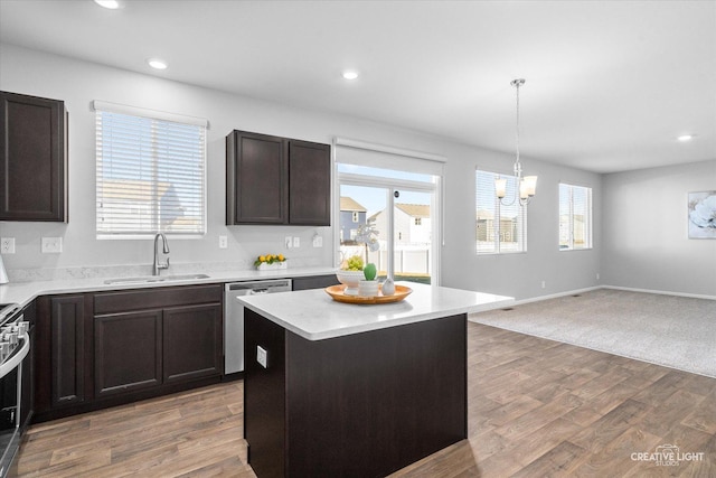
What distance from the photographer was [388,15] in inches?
98.1

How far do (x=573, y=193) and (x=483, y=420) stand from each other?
686 centimetres

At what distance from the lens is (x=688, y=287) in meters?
7.44

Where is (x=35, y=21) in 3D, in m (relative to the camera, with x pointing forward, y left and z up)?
(2.57, 2.17, 1.46)

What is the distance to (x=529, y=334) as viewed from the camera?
189 inches

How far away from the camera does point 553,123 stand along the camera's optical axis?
4.88 meters

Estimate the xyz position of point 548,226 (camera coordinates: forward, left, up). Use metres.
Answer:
(7.26, -3.63, 0.23)

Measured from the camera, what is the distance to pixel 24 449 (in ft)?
7.37

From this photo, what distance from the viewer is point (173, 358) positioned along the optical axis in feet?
9.84

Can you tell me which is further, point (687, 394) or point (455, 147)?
point (455, 147)

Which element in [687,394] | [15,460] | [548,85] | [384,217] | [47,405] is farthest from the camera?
[384,217]

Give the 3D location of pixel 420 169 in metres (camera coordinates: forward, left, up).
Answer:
(5.27, -0.86, 0.96)

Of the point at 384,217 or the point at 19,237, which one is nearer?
the point at 19,237

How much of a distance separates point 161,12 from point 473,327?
4699 mm

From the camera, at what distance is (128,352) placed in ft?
9.23

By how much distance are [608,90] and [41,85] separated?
501cm

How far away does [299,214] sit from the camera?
390 cm

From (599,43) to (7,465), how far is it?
4459mm

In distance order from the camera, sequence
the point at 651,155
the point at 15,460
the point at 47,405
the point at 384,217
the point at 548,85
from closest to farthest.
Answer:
the point at 15,460, the point at 47,405, the point at 548,85, the point at 384,217, the point at 651,155

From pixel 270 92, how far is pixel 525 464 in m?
3.67

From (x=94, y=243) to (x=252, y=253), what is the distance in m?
1.35

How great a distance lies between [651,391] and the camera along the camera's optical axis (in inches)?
121
